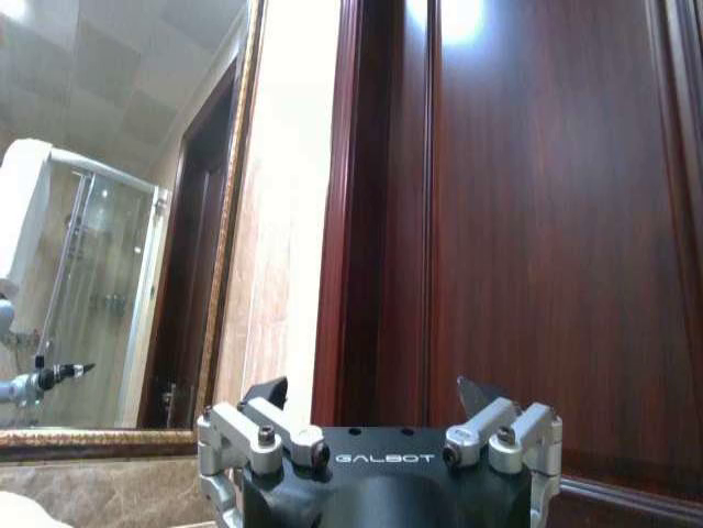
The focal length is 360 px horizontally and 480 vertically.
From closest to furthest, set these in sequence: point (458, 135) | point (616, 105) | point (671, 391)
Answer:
point (671, 391)
point (616, 105)
point (458, 135)

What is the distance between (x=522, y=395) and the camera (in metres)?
0.549

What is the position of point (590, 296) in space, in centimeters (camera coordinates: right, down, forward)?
(34.1, 3.0, 51.3)

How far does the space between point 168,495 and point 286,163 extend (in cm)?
67.9

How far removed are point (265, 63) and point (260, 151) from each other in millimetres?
262

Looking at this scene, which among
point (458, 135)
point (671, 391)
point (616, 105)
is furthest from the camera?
point (458, 135)

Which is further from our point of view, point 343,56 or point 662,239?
point 343,56

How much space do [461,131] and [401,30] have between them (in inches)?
11.81

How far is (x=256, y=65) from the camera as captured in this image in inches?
47.39

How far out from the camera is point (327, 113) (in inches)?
35.13

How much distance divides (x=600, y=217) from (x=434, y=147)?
1.106ft

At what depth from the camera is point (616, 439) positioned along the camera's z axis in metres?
0.460

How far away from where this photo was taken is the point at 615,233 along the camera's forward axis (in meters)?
0.507

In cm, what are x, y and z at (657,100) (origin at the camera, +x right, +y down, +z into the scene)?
(42.8, -17.9, 50.2)

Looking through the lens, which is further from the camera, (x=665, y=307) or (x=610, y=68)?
(x=610, y=68)

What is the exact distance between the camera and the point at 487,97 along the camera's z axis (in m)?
0.699

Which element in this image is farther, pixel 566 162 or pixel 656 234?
pixel 566 162

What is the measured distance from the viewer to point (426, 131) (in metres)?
0.783

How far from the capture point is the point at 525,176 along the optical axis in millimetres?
616

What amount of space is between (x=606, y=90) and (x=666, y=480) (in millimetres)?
417

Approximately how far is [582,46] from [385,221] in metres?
0.420

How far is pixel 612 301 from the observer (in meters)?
0.493

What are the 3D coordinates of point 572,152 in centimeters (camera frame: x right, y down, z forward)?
(35.0, -14.0, 56.9)
